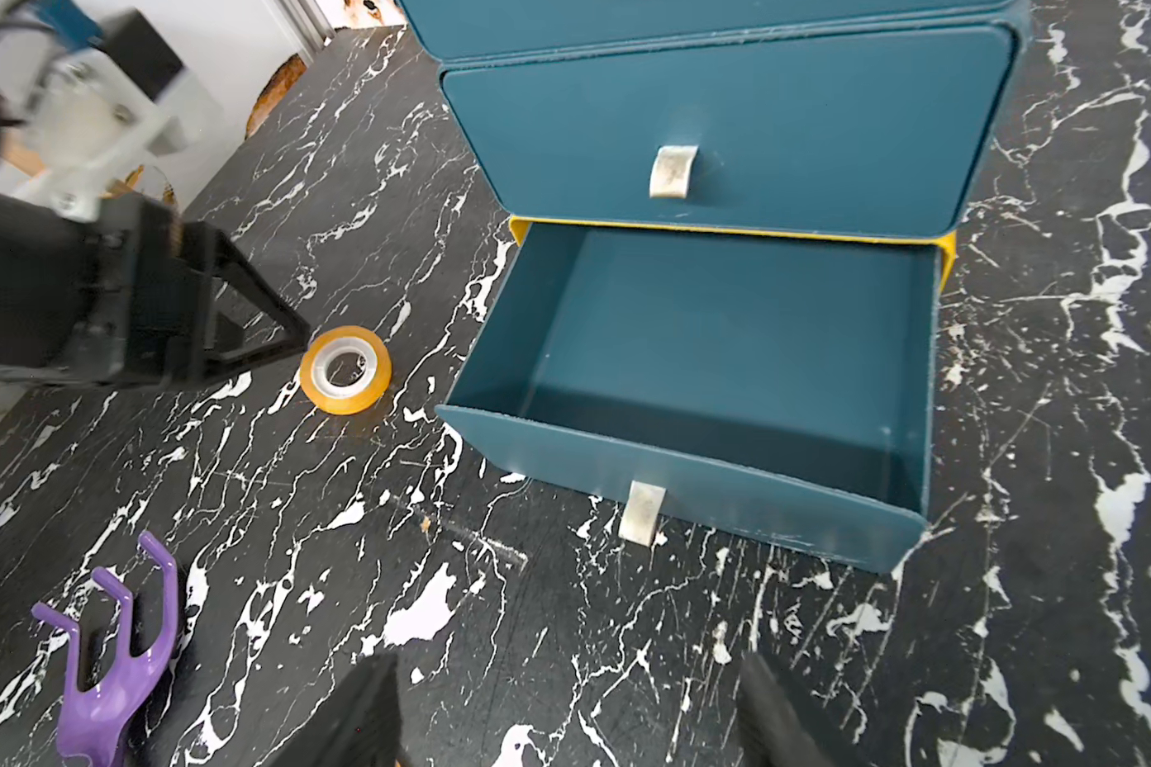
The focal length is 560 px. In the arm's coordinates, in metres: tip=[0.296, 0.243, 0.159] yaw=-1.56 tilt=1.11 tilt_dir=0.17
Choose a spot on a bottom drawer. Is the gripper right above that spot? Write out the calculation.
Bottom drawer: pixel (712, 366)
Spot straight below the gripper: (692, 742)
Offset right in the image: about 0.029 m
Offset up in the image: about 0.150 m
Image right, in the arm's axes = (cos(yaw), sin(yaw)) = (cos(-1.56), sin(-1.56)) = (0.011, -1.000)
Image up, in the arm's axes = (-sin(yaw), cos(yaw)) = (1.000, 0.011)
Move = offset right * image right + offset up * image up = 0.029 * (0.011, -1.000) + 0.150 * (1.000, 0.011) = (0.150, -0.027) m
New position = tip + move = (0.296, 0.243) + (0.150, -0.027) = (0.446, 0.216) m
Distance to move = sqrt(0.150^2 + (-0.027)^2) = 0.152 m
Lined up (within 0.02 m)? 0.152 >= 0.02, so no
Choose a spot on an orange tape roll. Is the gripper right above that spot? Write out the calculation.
Orange tape roll: pixel (343, 400)
Spot straight below the gripper: (692, 742)
Offset right in the image: about -0.190 m
Offset up in the image: about 0.166 m
Image right, in the arm's axes = (cos(yaw), sin(yaw)) = (cos(-1.56), sin(-1.56)) = (0.011, -1.000)
Image up, in the arm's axes = (-sin(yaw), cos(yaw)) = (1.000, 0.011)
Move = offset right * image right + offset up * image up = -0.190 * (0.011, -1.000) + 0.166 * (1.000, 0.011) = (0.164, 0.192) m
New position = tip + move = (0.296, 0.243) + (0.164, 0.192) = (0.460, 0.435) m
Distance to move = sqrt(0.164^2 + 0.192^2) = 0.253 m
Lined up (within 0.02 m)? 0.253 >= 0.02, so no
